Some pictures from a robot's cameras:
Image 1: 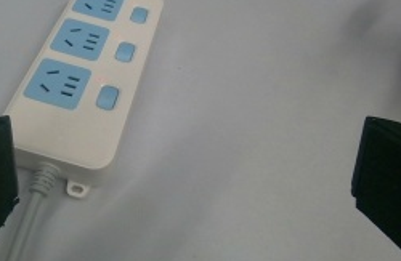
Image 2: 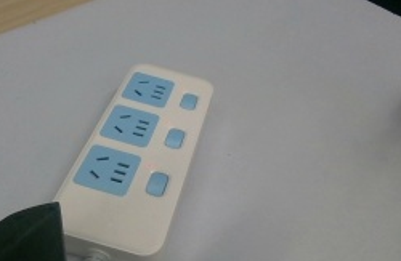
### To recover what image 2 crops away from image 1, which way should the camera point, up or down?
down

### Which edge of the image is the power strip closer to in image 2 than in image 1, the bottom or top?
bottom

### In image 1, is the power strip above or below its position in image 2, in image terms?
above

